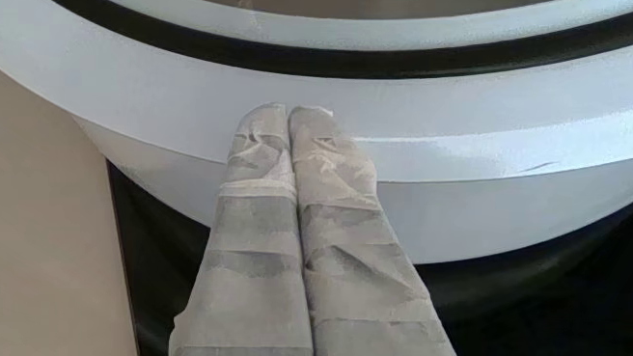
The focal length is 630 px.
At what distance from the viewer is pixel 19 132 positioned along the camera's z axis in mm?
286

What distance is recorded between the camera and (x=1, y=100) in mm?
294

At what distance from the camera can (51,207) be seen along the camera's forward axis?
0.269 metres

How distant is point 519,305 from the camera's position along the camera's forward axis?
0.787 feet

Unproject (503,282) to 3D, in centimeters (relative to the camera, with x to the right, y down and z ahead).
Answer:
(6.8, 3.8, 24.3)

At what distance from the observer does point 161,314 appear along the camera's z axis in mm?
244

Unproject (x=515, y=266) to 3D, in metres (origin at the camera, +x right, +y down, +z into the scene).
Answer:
(0.073, 0.033, 0.245)

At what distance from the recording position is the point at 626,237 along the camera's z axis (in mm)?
247

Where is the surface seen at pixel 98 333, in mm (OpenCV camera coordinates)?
(-87, 63, 246)

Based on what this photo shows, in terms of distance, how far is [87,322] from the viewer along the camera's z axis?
247 mm

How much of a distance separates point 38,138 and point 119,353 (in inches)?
4.38

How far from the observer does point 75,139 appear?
0.282 meters

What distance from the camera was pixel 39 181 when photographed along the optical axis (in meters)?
0.274
